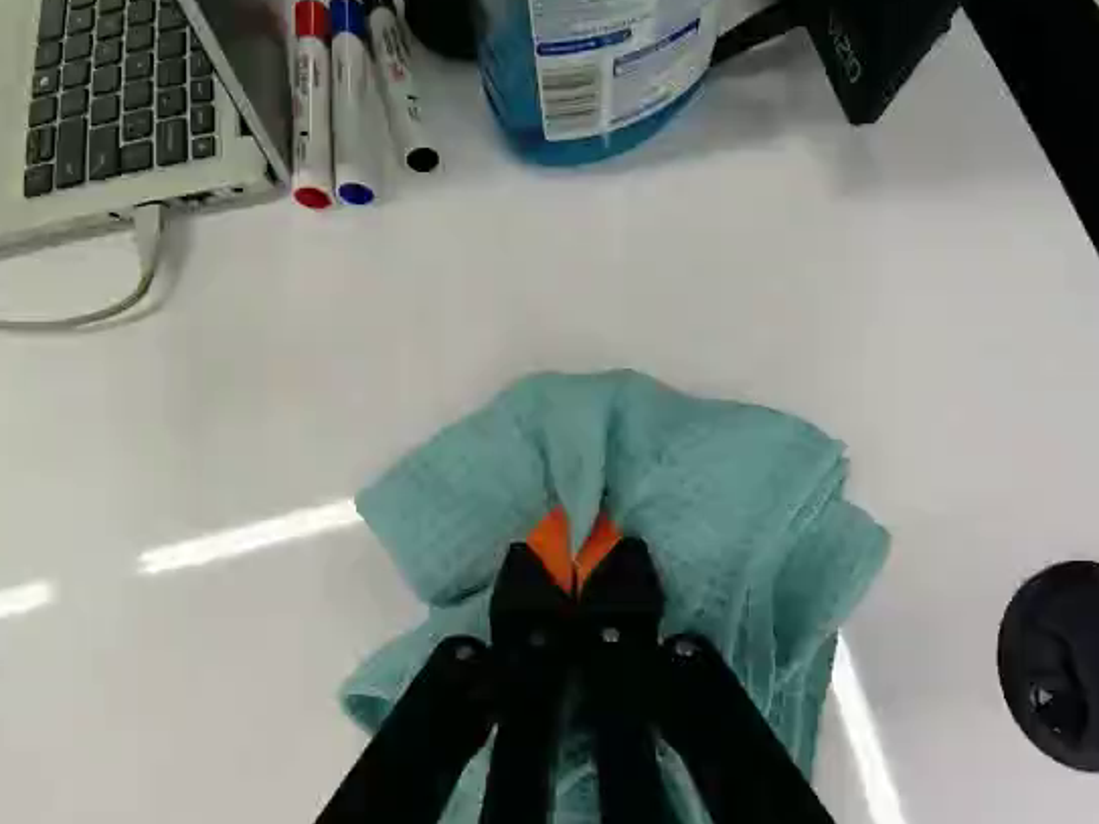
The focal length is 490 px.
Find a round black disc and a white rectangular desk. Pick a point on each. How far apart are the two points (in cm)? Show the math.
Round black disc: at (1089, 697), depth ≈ 20.5 cm
White rectangular desk: at (195, 424), depth ≈ 22.8 cm
Difference across the image ≈ 42.3 cm
Depth difference = 22.8 - 20.5 = 2.3 cm
Straight-line distance = √(difference across the image² + depth difference²) = √(42.3² + 2.3²) = 42.4 cm
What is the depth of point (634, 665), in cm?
12.0
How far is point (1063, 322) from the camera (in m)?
0.238
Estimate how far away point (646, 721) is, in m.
0.106
